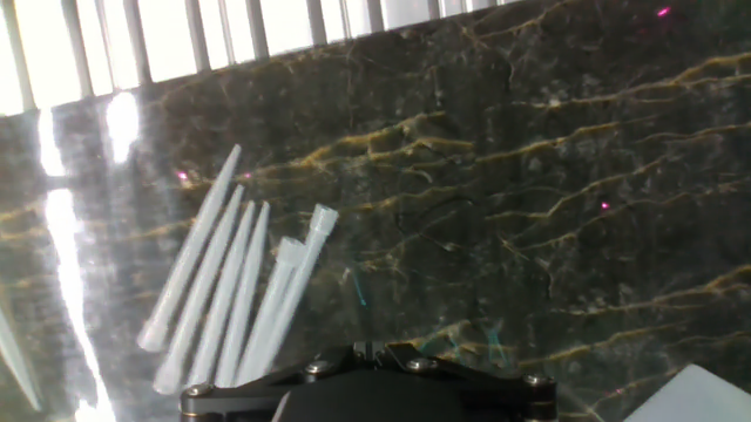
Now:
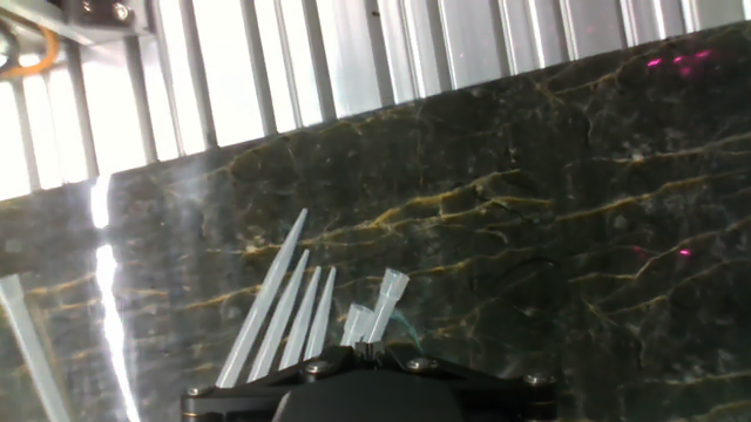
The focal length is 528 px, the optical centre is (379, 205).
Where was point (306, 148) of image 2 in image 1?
[239, 85]
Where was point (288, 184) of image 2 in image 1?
[221, 121]
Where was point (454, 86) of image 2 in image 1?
[385, 26]
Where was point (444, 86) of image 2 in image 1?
[375, 26]
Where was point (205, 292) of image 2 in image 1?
[143, 224]
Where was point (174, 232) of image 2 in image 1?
[110, 165]
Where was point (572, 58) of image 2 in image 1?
[498, 2]
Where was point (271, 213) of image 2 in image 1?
[205, 149]
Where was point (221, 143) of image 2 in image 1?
[154, 78]
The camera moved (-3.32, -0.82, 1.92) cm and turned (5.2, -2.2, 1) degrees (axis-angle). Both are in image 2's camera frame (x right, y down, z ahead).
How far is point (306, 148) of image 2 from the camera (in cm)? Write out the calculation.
Match in image 1: (239, 85)
Lens distortion: small
Without the rotation = (239, 85) rotated by (-5.2, 2.2, -1) degrees = (261, 138)
Shift in x = 261 - 306 = -45 px
Pixels from centre = 261 - 379 = -118 px
Depth = (focal length * move right - pixels from centre * move ahead) / shift = (528 * (-3.32) - (-118) * 1.92) / (-45) = (-1752.96 - (-226.56)) / (-45) = -1526.4 / (-45) = 33.9 cm
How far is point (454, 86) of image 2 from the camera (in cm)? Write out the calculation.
Match in image 1: (385, 26)
Lens distortion: small
Without the rotation = (385, 26) rotated by (-5.2, 2.2, -1) degrees = (402, 78)
Shift in x = 402 - 454 = -52 px
Pixels from centre = 402 - 379 = 23 px
Depth = (focal length * move right - pixels from centre * move ahead) / shift = (528 * (-3.32) - 23 * 1.92) / (-52) = (-1752.96 - 44.16) / (-52) = -1797.12 / (-52) = 34.6 cm
